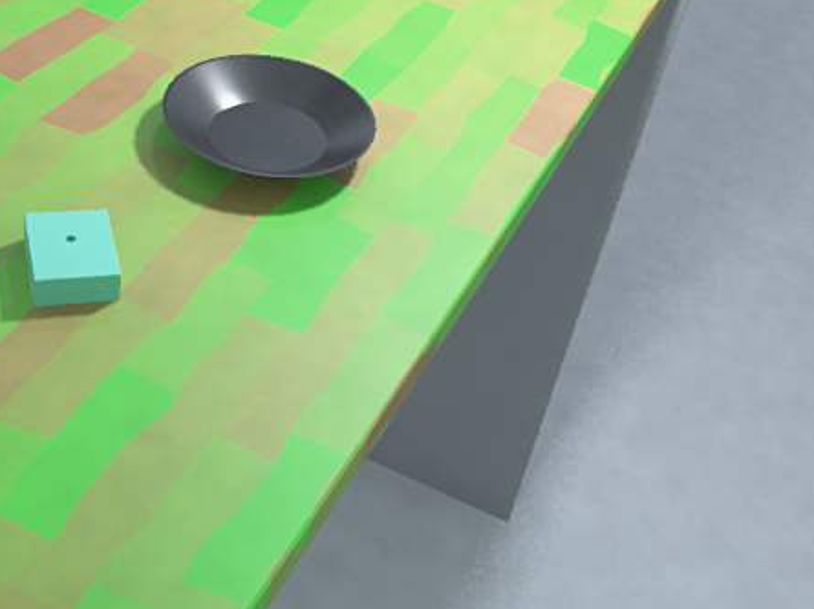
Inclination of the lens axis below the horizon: 41 deg
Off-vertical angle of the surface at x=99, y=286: 1 deg
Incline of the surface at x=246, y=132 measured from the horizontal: 0 deg
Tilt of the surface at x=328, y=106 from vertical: 56 deg
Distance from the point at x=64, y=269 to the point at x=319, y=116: 25.5 centimeters
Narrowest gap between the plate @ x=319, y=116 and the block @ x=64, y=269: 8.0 centimeters
